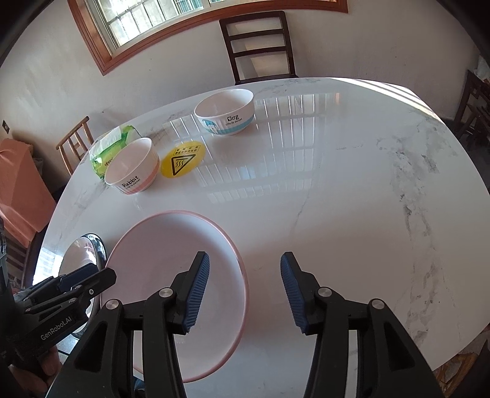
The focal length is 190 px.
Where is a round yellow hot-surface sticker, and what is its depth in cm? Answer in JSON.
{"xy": [187, 155], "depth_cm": 34.4}
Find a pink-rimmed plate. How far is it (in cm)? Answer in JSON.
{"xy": [160, 248], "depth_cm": 18.1}
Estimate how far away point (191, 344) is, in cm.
15.6
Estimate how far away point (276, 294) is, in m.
0.184
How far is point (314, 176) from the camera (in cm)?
25.2
